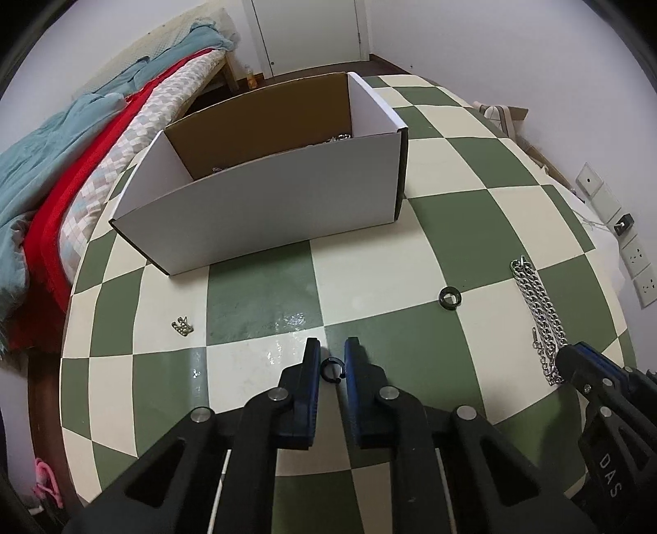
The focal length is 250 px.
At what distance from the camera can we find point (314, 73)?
151.3cm

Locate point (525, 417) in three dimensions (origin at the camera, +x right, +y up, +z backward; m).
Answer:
(0.112, -0.079, -0.095)

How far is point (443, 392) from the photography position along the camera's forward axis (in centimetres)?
11.3

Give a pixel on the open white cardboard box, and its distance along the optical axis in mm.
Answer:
(266, 193), 125 mm

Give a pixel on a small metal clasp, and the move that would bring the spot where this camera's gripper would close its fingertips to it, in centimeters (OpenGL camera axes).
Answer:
[182,326], offset (-9.8, 0.3, -1.4)

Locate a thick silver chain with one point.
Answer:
(537, 316)

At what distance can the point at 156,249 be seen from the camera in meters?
0.140

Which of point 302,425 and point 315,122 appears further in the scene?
point 315,122

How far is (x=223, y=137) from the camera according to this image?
192 mm

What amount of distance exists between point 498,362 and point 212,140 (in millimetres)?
281

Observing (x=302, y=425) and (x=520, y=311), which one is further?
(x=520, y=311)

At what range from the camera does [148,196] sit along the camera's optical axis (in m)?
0.147

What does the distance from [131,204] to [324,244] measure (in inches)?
5.51

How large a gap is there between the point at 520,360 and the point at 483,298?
0.151 ft

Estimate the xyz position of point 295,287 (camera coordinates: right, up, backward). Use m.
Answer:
(-0.021, -0.005, -0.152)

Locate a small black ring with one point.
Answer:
[331,370]

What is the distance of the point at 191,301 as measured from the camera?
0.157 meters

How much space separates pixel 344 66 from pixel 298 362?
231.6cm

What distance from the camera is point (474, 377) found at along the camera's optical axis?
4.45 inches

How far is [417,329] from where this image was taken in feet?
0.428

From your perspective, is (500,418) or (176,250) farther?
(176,250)

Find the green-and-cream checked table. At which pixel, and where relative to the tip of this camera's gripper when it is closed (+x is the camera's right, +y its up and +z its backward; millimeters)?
(255, 288), offset (-48, 29, -25)
